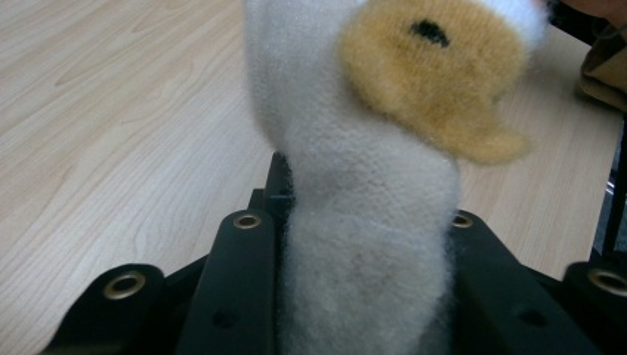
Relative to the camera, is pixel (586, 126) nearer than pixel (340, 200)?
Answer:
no
Pixel (351, 79) and pixel (225, 49): which is further from the camera?
Answer:
pixel (225, 49)
Estimate depth: pixel (348, 85).
Answer:
6.5 centimetres
Please tell me the depth of pixel (558, 139) as seen from the camera.
Answer:
29.9 centimetres
What's the depth to pixel (510, 119)?
Answer:
30.1 centimetres
Q: distance between pixel (348, 85) and pixel (510, 119)?
Answer:
29.9 centimetres
